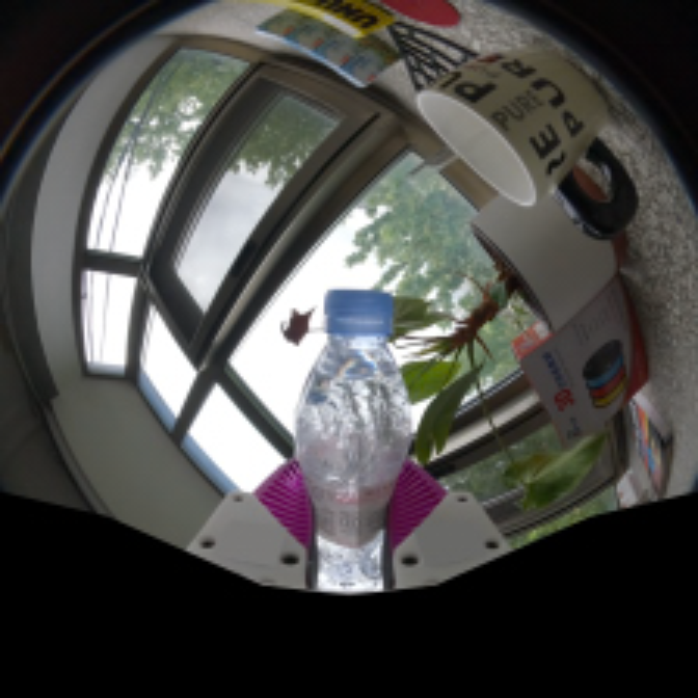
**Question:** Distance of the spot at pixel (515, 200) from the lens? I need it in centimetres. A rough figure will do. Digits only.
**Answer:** 12

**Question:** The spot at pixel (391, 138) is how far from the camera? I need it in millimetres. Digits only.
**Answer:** 516

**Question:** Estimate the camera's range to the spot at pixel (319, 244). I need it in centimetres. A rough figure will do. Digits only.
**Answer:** 72

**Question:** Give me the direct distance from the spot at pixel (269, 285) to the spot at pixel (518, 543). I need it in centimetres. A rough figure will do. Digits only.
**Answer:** 140

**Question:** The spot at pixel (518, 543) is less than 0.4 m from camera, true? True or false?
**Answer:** False

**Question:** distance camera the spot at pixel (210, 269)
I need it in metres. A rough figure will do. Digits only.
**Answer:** 0.88

